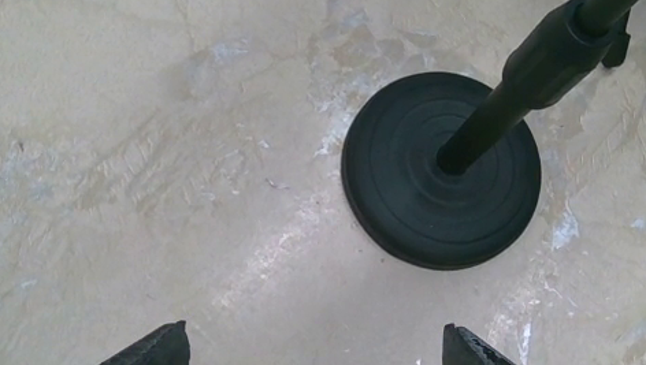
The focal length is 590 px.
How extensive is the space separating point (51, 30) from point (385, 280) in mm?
219

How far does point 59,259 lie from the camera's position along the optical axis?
0.942 feet

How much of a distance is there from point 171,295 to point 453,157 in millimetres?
156

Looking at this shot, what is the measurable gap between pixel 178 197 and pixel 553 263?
8.10 inches

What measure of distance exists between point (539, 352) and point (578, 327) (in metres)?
0.027

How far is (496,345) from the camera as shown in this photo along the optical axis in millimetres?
302

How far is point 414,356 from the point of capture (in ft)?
0.967

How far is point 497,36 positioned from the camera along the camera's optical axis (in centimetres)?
35.8

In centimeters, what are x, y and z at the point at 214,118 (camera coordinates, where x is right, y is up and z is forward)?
(-5.7, 3.3, 31.9)

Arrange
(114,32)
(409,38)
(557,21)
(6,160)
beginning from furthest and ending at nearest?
(409,38)
(114,32)
(6,160)
(557,21)

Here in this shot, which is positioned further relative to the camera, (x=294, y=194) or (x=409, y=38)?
(x=409, y=38)

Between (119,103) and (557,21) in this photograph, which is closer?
(557,21)

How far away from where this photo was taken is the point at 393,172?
310 millimetres

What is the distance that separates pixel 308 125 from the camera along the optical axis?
32.5cm

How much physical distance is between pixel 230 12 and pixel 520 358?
0.809ft

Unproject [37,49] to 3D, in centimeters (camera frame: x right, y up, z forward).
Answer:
(-14.8, 6.8, 31.8)

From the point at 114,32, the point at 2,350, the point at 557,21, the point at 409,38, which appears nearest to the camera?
the point at 557,21

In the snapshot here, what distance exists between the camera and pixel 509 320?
0.307 m

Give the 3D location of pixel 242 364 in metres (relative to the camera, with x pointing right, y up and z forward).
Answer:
(-0.039, -0.089, 0.283)

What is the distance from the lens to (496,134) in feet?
0.849

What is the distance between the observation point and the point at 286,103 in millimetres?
327

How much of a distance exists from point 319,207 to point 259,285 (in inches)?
2.04
